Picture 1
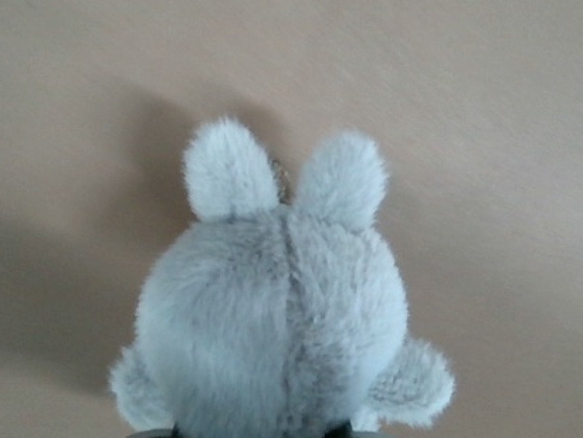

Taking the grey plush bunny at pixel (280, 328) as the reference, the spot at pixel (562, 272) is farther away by 11.5 cm.
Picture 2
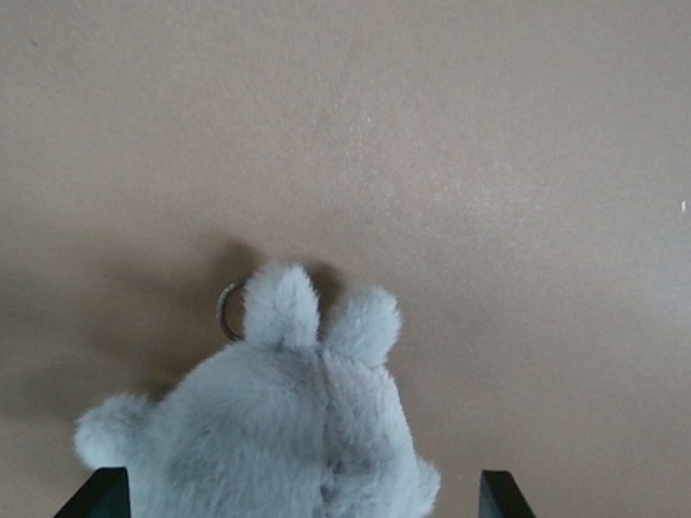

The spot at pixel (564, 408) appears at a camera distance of 25.7 cm.
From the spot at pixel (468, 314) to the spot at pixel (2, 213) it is 15.9 cm.
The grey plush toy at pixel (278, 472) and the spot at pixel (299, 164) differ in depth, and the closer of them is the grey plush toy at pixel (278, 472).
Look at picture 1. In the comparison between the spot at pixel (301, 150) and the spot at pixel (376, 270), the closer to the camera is the spot at pixel (376, 270).
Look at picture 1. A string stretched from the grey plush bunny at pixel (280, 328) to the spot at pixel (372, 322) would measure 2.1 cm.
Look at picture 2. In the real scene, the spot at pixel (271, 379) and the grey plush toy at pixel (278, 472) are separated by 2.5 cm, point to point.
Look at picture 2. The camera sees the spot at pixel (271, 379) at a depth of 16.4 cm.
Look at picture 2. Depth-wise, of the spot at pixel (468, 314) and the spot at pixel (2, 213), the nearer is the spot at pixel (2, 213).
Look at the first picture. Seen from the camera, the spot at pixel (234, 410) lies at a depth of 11.4 cm.
